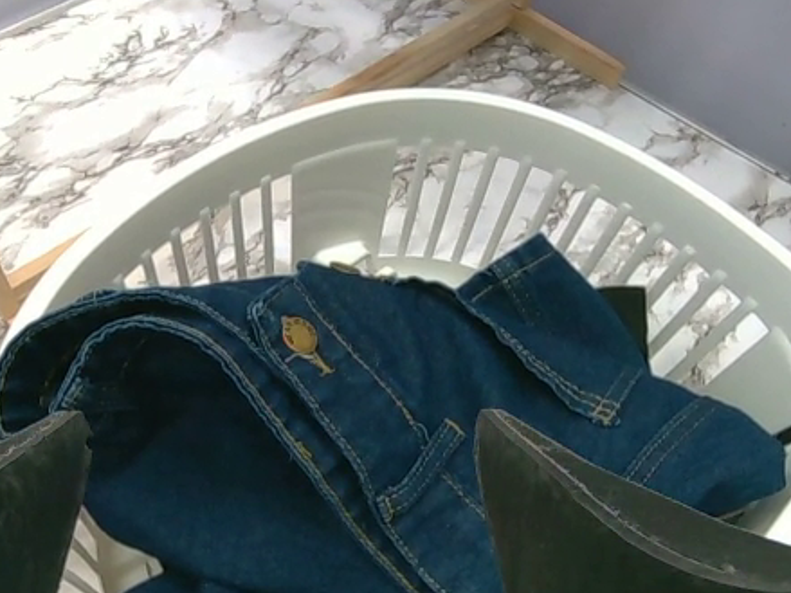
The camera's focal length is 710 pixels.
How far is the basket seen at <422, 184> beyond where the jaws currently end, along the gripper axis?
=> Estimated 29.7 centimeters.
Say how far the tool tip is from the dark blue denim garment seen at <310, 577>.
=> About 17.1 centimeters straight-line.
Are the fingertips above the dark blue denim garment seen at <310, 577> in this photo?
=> Yes.
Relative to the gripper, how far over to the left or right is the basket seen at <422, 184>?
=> Best guess: 8.4 centimeters right.
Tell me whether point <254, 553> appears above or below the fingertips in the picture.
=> In the picture, point <254, 553> is below the fingertips.
